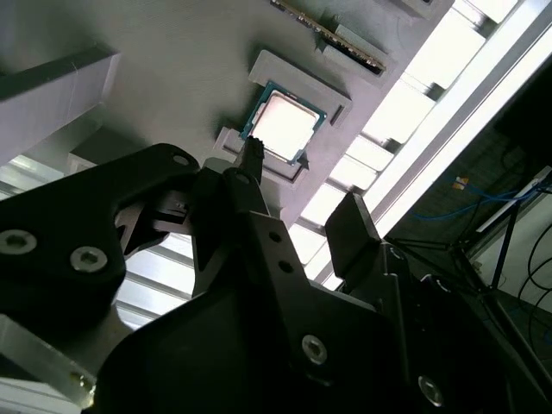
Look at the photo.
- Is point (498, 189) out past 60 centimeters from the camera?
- yes
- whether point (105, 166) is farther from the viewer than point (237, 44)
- no
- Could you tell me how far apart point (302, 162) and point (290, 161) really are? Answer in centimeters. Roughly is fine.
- 1 centimeter
